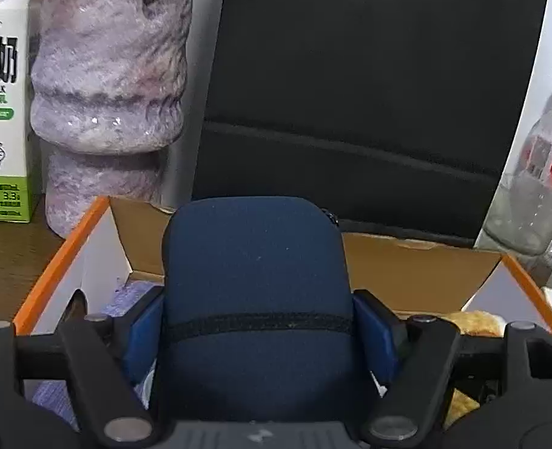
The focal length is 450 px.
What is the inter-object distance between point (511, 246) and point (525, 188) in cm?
10.7

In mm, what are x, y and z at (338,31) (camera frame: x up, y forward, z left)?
(141, 311, -47)

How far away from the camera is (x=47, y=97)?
30.6cm

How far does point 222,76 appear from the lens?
12.39 inches

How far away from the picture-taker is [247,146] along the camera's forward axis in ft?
1.12

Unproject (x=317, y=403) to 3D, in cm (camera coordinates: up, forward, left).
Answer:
(-4.8, 11.5, -1.1)

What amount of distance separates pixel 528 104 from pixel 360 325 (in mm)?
448

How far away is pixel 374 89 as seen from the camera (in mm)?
331

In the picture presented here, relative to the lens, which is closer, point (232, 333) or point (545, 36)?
point (232, 333)

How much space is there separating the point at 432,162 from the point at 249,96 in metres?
0.16

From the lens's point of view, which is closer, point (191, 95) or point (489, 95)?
point (489, 95)

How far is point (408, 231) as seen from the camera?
380 mm

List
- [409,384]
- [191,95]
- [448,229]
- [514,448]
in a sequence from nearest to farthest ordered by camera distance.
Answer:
[514,448] → [409,384] → [448,229] → [191,95]

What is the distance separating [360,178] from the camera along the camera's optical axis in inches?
14.19

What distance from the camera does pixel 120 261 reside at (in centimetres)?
32.6

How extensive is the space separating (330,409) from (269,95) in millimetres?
257

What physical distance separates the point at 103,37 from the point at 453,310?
358 millimetres

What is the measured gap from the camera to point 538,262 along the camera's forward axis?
0.42 metres

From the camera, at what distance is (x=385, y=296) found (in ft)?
1.20

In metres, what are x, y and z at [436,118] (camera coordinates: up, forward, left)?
(0.082, 0.339, -0.128)

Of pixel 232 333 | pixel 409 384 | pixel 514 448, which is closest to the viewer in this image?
pixel 514 448

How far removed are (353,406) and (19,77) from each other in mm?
351

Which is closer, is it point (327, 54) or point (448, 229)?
point (327, 54)
